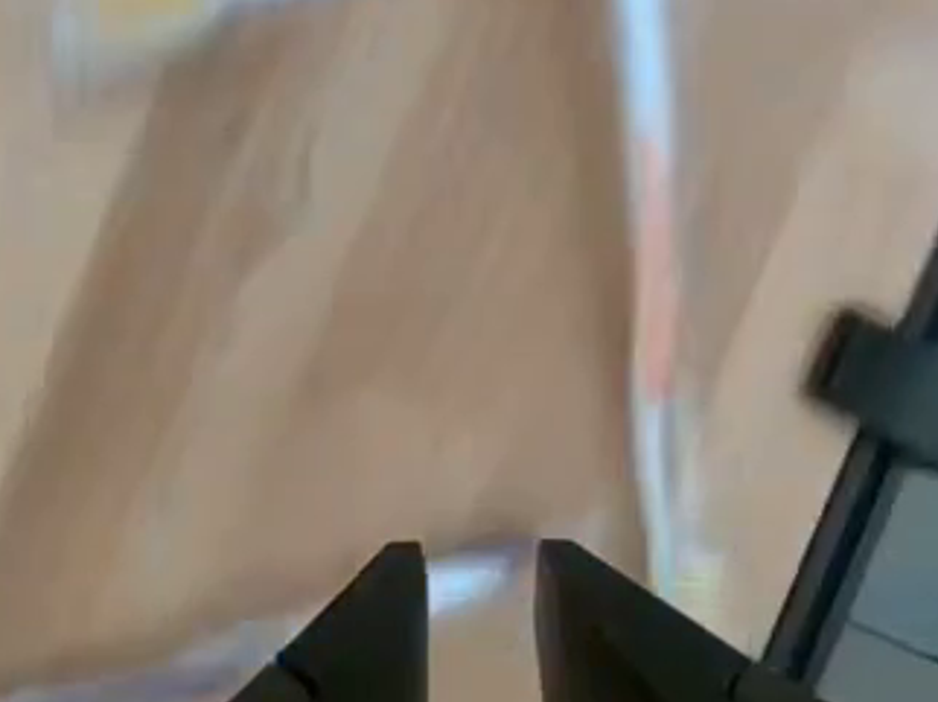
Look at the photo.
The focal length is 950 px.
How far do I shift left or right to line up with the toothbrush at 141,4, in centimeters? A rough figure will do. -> 6 centimeters left
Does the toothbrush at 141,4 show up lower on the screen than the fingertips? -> no
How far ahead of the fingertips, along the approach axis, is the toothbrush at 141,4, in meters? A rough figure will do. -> approximately 0.09 meters
